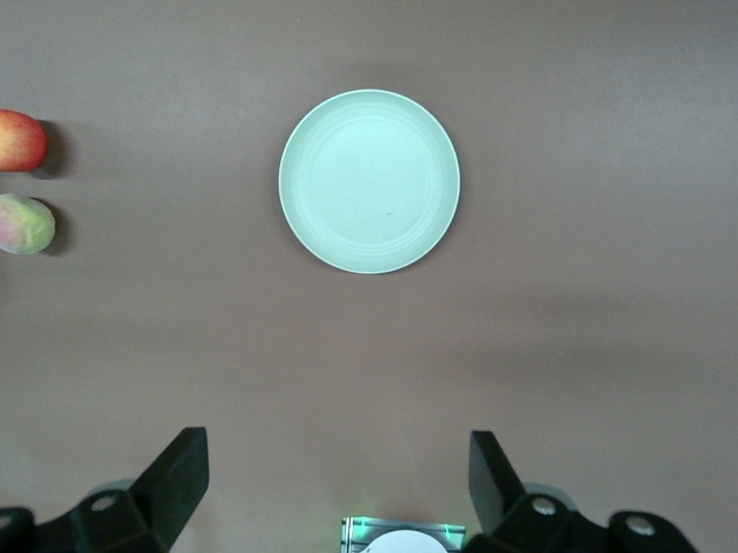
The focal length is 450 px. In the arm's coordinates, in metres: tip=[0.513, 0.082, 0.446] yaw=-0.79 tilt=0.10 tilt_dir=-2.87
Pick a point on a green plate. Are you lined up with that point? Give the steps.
Green plate: pixel (369, 182)
Spot straight below the gripper: (376, 256)
Offset right in the picture ≈ -0.009 m
Offset up in the picture ≈ 0.095 m
Picture right, in the arm's axes = (cos(yaw), sin(yaw)) = (cos(-0.79), sin(-0.79)) = (0.704, -0.710)
Picture up, in the arm's axes = (-sin(yaw), cos(yaw)) = (0.710, 0.704)
Move = offset right · picture right + offset up · picture up = -0.009 · (0.704, -0.710) + 0.095 · (0.710, 0.704) = (0.061, 0.073) m
Target = tip + move = (0.513, 0.082) + (0.061, 0.073) = (0.574, 0.155) m
Length of the move = √(0.061² + 0.073²) = 0.095 m
Lined up (within 0.02 m)? 0.095 ≥ 0.02, so no
